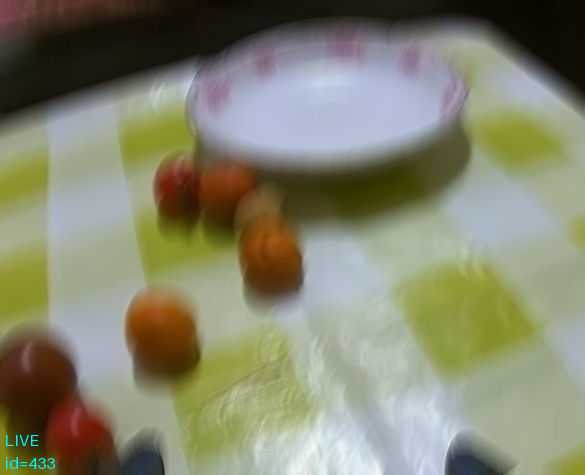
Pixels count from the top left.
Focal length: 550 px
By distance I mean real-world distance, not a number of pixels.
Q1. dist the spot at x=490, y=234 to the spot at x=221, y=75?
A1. 22.4 cm.

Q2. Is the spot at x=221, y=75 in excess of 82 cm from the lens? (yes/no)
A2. No.

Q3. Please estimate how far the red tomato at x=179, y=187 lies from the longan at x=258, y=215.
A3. 5.6 cm.

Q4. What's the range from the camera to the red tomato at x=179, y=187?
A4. 31.1 cm.

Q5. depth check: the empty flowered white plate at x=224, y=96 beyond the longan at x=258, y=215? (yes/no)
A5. Yes.

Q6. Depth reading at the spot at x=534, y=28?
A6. 50.4 cm.

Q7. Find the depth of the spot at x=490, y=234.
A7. 28.9 cm.

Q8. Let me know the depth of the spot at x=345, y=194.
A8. 32.5 cm.

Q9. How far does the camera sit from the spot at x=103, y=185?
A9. 35.8 cm.

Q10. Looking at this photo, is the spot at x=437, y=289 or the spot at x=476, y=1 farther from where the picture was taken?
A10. The spot at x=476, y=1.

